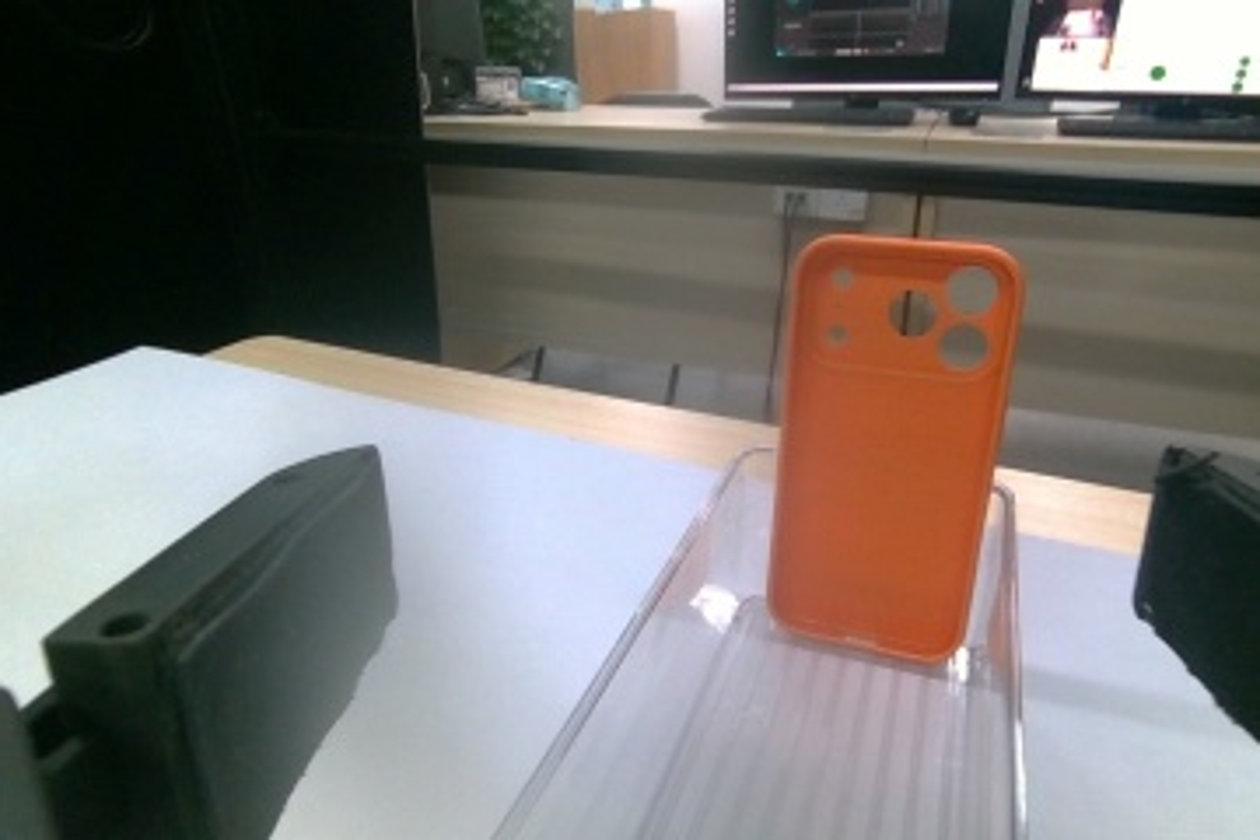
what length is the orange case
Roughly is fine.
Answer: 15 cm
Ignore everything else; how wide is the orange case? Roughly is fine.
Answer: 7 cm
